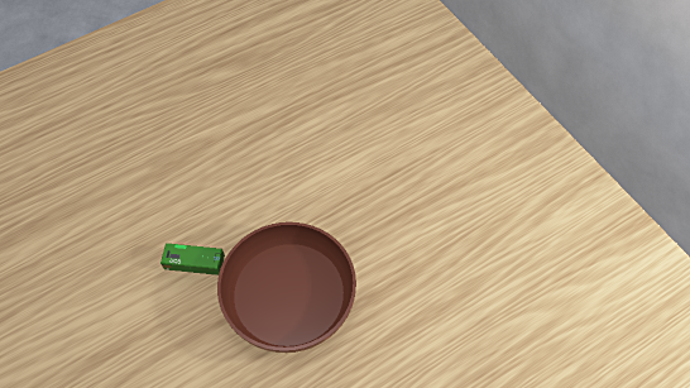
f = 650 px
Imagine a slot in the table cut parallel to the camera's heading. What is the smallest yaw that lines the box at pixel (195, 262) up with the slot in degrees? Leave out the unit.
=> 84
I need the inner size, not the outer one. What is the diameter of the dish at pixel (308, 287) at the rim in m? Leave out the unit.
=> 0.110
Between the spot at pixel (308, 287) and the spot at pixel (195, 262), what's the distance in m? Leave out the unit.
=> 0.101
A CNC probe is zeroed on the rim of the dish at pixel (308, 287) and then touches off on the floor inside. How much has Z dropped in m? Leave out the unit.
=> 0.022
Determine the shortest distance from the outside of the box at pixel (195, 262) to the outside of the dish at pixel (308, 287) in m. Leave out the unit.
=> 0.009
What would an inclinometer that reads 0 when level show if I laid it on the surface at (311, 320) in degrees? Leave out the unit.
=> 0
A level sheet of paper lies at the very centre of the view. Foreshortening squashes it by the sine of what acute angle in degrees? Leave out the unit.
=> 59
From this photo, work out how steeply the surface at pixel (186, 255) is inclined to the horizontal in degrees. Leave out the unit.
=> 0
